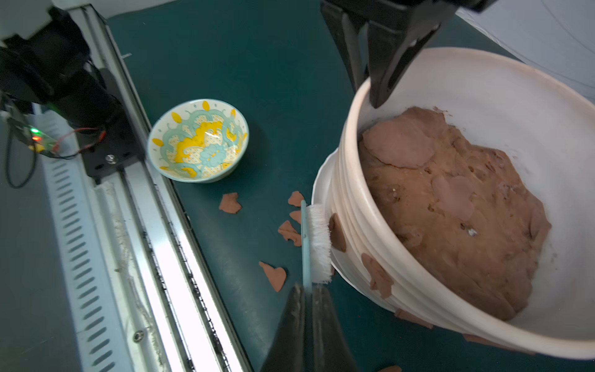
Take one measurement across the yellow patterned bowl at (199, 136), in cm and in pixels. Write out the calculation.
True size ≈ 11.5 cm
Edges: (196, 182), (199, 99)
Apparent size = √((199 - 196)² + (182 - 99)²) = 83 px
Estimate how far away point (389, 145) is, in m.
0.197
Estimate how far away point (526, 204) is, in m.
0.186
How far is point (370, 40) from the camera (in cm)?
13.0
